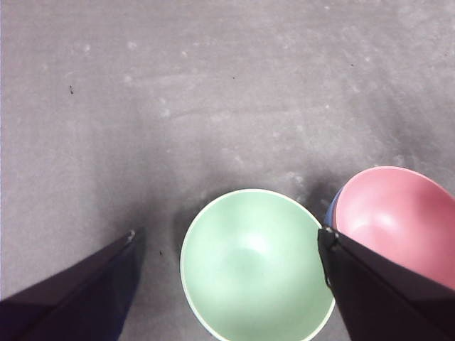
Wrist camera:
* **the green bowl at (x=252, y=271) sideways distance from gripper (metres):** right by 0.021
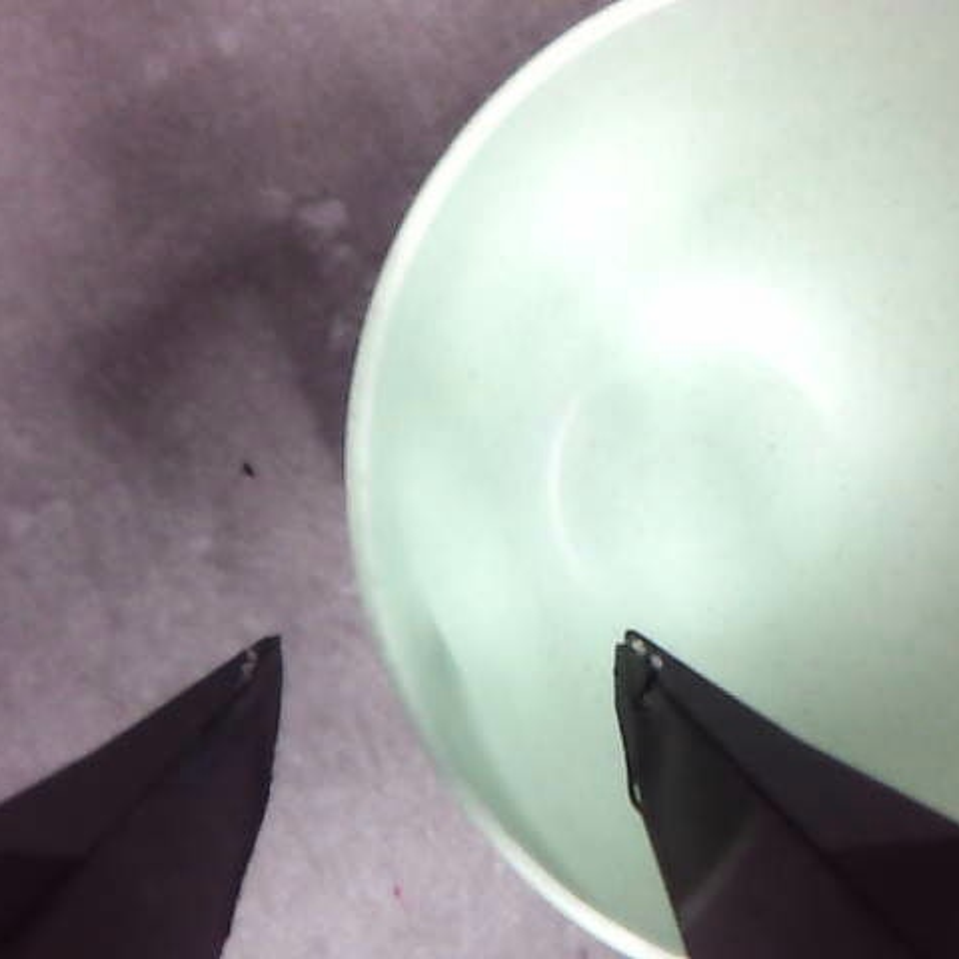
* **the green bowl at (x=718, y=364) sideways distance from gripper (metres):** right by 0.064
